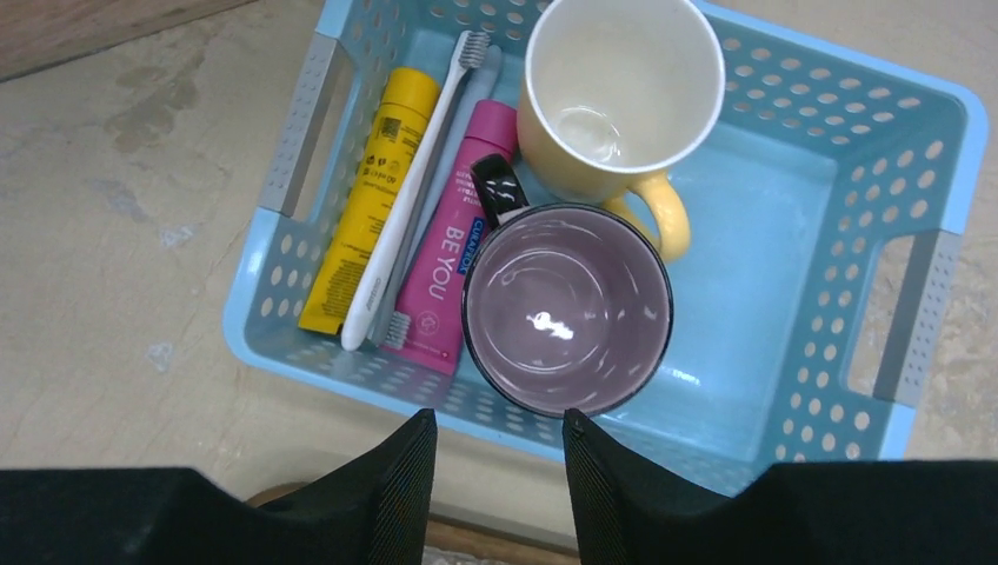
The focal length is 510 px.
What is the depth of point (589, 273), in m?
0.240
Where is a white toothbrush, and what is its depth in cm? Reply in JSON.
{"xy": [472, 41], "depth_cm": 27.0}
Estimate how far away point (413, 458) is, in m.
0.100
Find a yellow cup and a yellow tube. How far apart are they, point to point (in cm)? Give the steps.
Yellow cup: pixel (621, 91), depth ≈ 24.9 cm
Yellow tube: pixel (406, 100), depth ≈ 27.1 cm
Difference in the image plane ≈ 11.0 cm
Depth difference = 27.1 - 24.9 = 2.2 cm
Total distance = √(difference in the image plane² + depth difference²) = √(11.0² + 2.2²) = 11.2 cm
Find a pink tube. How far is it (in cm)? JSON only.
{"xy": [427, 303], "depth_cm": 28.3}
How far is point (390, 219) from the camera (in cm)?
27.1
